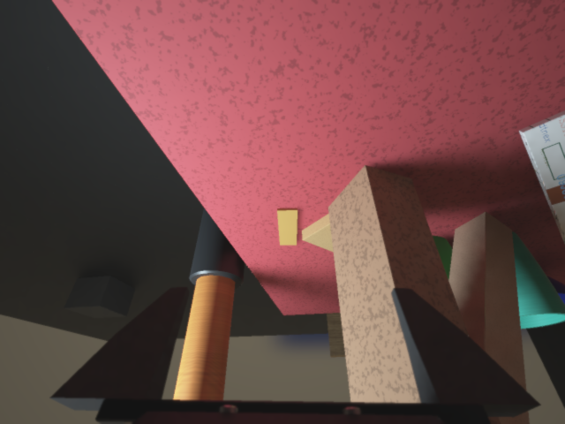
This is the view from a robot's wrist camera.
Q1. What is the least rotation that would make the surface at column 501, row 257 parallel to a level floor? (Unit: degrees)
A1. 90 degrees

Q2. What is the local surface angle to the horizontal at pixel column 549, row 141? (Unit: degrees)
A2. 33 degrees

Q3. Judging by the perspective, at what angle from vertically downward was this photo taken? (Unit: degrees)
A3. 55 degrees

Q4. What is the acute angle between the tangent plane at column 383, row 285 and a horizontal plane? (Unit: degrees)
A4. 90 degrees

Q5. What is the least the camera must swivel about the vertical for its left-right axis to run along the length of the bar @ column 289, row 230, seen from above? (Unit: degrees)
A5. 88 degrees

